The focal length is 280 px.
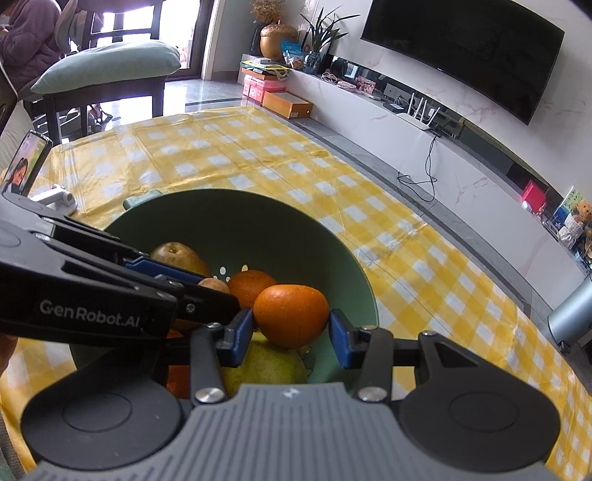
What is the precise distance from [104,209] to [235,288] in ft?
0.680

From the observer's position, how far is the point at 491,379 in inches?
2.04

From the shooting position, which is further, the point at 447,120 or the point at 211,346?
the point at 447,120

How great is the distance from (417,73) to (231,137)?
5.166 feet

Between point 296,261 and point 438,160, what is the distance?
1444mm

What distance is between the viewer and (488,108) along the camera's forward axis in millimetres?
1159

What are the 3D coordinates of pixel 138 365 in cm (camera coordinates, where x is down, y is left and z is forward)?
(3.3, 4.4, 6.6)

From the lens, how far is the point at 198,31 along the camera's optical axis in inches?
72.01

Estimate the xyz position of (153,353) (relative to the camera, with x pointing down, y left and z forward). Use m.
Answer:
(0.033, 0.043, 0.075)

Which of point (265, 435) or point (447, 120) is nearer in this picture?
point (265, 435)

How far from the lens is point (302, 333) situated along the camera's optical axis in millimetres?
133

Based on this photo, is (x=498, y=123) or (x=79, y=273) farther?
(x=498, y=123)

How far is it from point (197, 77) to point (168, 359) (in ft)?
9.271

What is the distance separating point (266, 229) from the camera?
0.770ft

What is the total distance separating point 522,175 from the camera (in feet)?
3.884

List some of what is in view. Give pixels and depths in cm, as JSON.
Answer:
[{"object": "orange", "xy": [291, 315], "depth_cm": 13.2}, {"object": "yellow-green pear", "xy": [265, 365], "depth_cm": 14.7}]

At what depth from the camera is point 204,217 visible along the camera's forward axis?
0.731 feet

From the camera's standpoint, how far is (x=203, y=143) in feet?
1.414
